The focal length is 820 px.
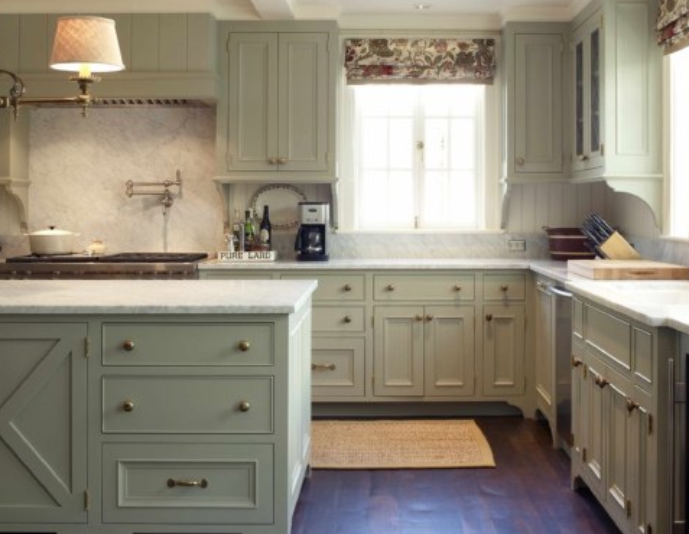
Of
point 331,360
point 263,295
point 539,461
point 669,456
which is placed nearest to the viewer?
point 669,456

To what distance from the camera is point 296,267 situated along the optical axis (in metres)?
4.68

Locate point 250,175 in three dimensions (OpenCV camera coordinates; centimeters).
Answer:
(-57, -56, 496)

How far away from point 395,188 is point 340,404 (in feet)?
4.82

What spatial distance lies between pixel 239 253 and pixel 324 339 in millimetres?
727

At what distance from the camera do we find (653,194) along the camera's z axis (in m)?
4.25

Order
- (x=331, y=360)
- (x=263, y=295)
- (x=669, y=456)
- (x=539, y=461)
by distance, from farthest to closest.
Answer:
(x=331, y=360)
(x=539, y=461)
(x=263, y=295)
(x=669, y=456)

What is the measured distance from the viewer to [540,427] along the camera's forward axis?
4511 millimetres

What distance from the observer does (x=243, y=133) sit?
4.95 meters

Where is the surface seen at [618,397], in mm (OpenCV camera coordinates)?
(942, 449, 2799)

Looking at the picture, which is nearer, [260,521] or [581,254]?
[260,521]

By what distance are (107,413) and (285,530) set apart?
0.71 m

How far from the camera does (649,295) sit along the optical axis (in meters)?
3.14

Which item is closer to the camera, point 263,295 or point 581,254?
point 263,295

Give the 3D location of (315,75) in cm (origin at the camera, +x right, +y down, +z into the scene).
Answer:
(-17, -116, 494)

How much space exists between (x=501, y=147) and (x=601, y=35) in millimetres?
1083

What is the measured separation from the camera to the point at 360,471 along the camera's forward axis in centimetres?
378

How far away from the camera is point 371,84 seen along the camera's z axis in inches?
205

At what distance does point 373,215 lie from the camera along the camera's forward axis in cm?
538

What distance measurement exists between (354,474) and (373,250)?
188 cm

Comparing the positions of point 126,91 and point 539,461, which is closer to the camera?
point 539,461

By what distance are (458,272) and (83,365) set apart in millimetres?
2517

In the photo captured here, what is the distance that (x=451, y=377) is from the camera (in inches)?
187
